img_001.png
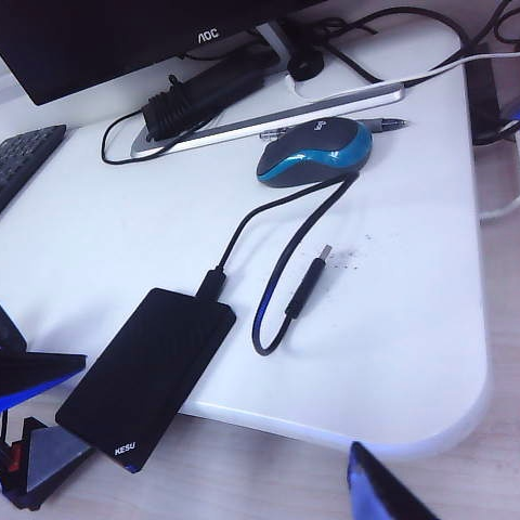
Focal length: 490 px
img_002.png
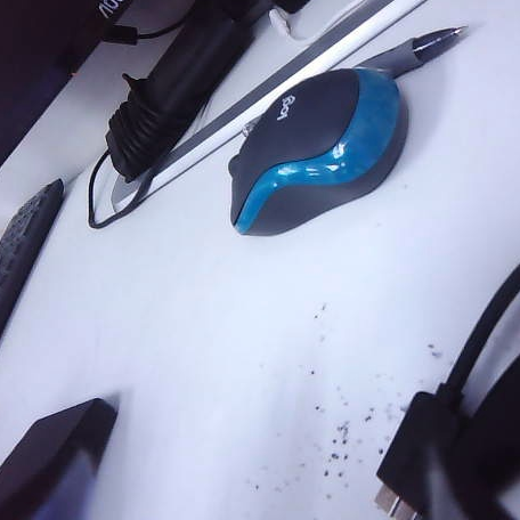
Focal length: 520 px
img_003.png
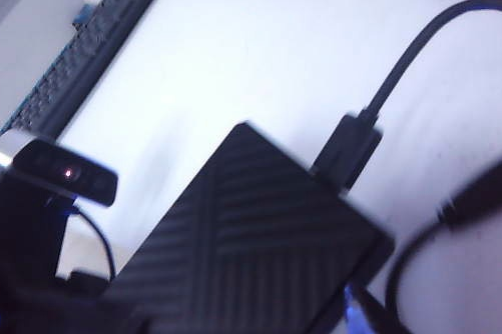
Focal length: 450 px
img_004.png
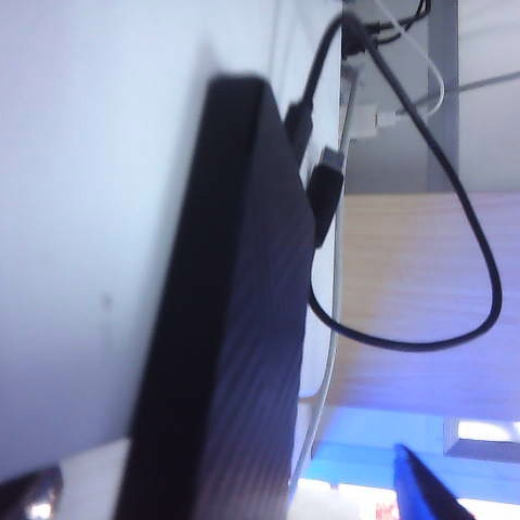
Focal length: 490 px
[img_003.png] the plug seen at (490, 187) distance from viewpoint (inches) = 7.4
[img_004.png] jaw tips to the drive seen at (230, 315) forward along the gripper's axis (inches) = 0.6
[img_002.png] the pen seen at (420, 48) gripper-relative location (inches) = right by 2.0, then up by 1.5, then forward by 6.3
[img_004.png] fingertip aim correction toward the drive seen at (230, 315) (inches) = right by 0.0, then up by 0.9
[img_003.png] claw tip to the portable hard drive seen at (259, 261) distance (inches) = 2.9
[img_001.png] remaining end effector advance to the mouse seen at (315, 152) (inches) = 12.1
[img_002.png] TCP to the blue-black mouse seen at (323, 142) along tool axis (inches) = 4.6
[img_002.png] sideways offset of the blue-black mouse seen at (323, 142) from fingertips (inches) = right by 0.4
